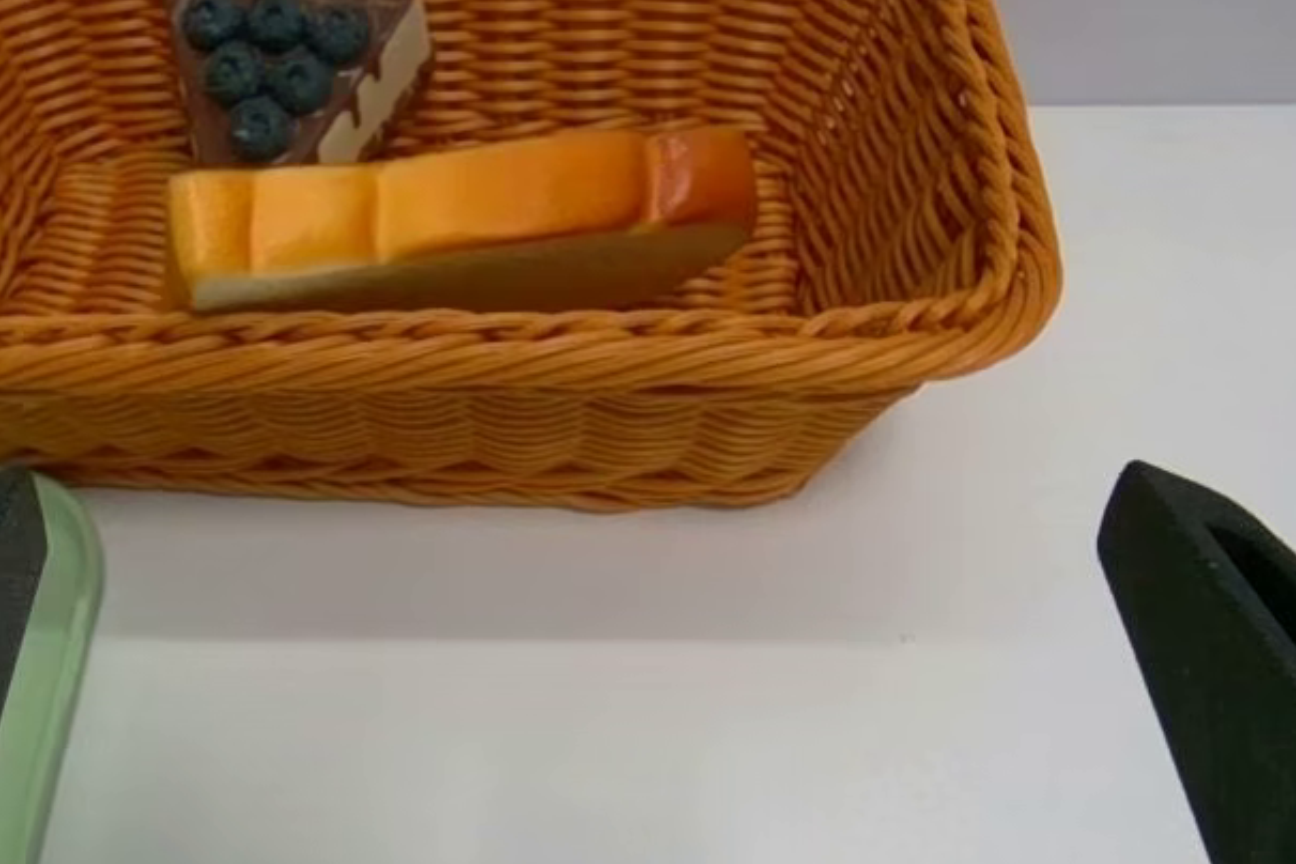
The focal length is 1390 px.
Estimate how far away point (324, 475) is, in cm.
35.3
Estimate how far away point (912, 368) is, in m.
0.269
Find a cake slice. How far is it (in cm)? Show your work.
Location: (565, 221)
Edges: (460, 148), (463, 306)
Span in pixels = √((463 − 460)² + (306 − 148)²) = 158 px
Physical span ≈ 3.1 cm
Distance from the camera = focal length × physical span ÷ span in pixels = 1390 × 3.1 ÷ 158 = 27.3 cm
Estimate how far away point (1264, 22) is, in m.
0.425
